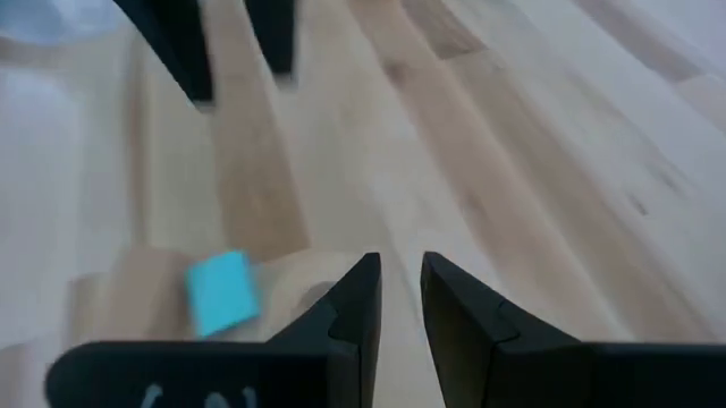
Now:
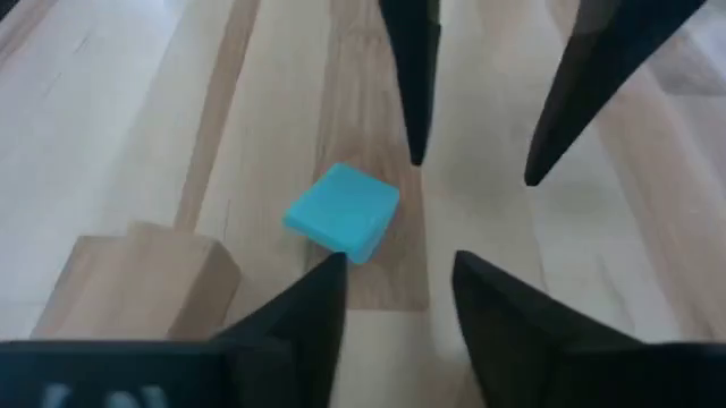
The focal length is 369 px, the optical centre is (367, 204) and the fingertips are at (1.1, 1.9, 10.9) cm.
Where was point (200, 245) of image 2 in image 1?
[164, 255]
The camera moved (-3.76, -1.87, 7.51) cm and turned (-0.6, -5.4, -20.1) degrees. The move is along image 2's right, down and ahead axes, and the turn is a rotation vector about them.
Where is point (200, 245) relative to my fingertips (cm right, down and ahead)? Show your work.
In image 1: (164, 255)
Lens distortion: small
Corrected for the turn = (164, 255) rotated by (0.6, 5.4, 20.1) degrees = (203, 185)
Shift in y = 185 - 245 = -60 px
Pixels from centre = 185 - 204 = -19 px
Depth = (focal length * move down - pixels from centre * move ahead) / shift = (369 * (-1.87) - (-19) * 7.51) / (-60) = (-690.03 - (-142.69)) / (-60) = -547.34 / (-60) = 9.1 cm
Right of the camera = (x - centre x) * depth / focal length = (200 - 367) * 9.1 / 369 = -4.1 cm
Down from the camera = (y - centre y) * depth / focal length = (245 - 204) * 9.1 / 369 = 1.0 cm
Offset = (right, down, depth) - fingertips = (-4.1, 1.0, 9.1) - (1.1, 1.9, 10.9) = (-5.2, -0.9, -1.8) cm
Between the fingers? no
